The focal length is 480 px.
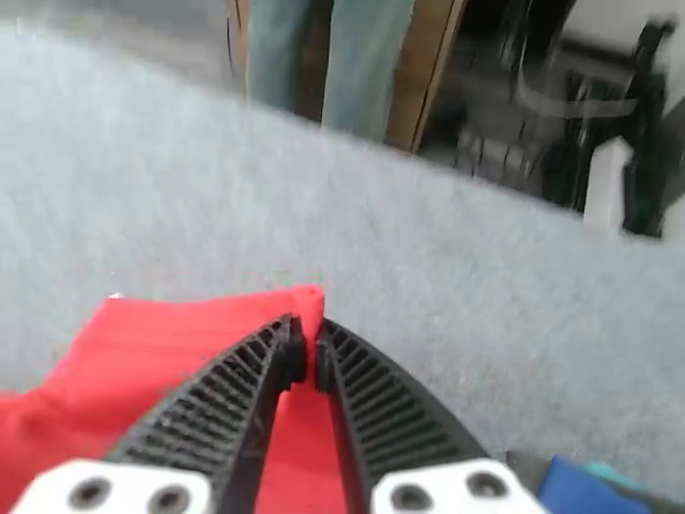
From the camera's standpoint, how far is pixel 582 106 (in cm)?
151.5

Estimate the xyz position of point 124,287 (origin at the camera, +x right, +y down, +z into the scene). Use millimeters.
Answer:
(-159, 27, 365)

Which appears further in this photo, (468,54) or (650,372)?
(468,54)

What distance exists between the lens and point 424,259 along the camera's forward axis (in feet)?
1.270

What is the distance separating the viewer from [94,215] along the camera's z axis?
39.2 centimetres

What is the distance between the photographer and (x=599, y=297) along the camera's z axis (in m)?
0.378

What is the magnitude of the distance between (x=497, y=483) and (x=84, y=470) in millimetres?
64

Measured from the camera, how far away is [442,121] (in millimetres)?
1589

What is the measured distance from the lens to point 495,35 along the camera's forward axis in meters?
1.704

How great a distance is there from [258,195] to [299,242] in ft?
0.186

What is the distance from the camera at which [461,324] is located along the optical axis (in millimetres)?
363

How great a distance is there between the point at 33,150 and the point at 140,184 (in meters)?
0.103

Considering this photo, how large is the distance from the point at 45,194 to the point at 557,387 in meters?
0.423

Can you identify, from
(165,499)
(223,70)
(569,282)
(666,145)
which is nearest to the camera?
(165,499)

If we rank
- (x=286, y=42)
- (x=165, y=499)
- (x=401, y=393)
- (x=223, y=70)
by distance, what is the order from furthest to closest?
1. (x=223, y=70)
2. (x=286, y=42)
3. (x=401, y=393)
4. (x=165, y=499)

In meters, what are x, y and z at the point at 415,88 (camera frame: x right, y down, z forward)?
(0.202, -0.420, 1.253)

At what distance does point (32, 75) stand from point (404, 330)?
1.373ft

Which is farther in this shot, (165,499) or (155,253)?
(155,253)

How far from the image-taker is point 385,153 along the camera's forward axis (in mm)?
435

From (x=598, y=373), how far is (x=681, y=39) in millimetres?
1389

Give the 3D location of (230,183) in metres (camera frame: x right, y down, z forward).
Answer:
(-0.090, -0.058, 0.412)

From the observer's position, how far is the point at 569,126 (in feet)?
5.060
